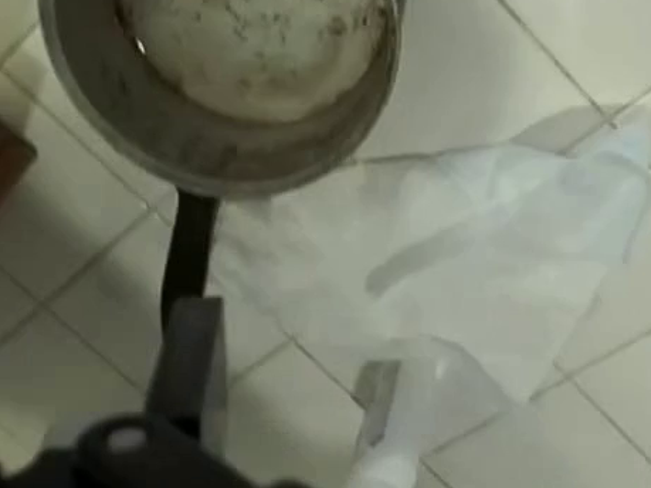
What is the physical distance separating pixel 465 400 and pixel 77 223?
24.4cm

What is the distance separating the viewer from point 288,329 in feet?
1.954

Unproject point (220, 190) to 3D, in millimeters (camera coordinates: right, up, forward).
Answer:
(-50, 26, 496)

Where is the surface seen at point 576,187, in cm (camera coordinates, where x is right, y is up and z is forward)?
(12.3, 2.8, 51.0)

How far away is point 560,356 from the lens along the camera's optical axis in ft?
1.868

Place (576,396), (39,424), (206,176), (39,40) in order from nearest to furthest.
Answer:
(206,176) < (39,40) < (576,396) < (39,424)

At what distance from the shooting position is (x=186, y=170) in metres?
0.497

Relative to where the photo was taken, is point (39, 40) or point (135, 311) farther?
point (135, 311)

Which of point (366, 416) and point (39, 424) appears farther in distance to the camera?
point (39, 424)

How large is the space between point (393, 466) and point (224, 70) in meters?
0.211

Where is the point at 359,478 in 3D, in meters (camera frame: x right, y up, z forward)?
(0.016, -0.115, 0.514)

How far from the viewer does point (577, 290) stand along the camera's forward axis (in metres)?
0.540

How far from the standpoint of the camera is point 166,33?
509 millimetres

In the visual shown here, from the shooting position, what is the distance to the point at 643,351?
55.6 cm

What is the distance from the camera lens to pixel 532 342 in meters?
0.564

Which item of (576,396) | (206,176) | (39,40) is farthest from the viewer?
(576,396)

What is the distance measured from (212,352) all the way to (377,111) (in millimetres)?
345

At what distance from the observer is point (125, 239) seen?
595 mm

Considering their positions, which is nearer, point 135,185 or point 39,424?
point 135,185

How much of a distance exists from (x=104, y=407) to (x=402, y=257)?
0.785 ft

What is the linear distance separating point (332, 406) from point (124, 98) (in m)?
0.232

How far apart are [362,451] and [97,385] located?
20.5 cm

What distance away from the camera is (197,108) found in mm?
522
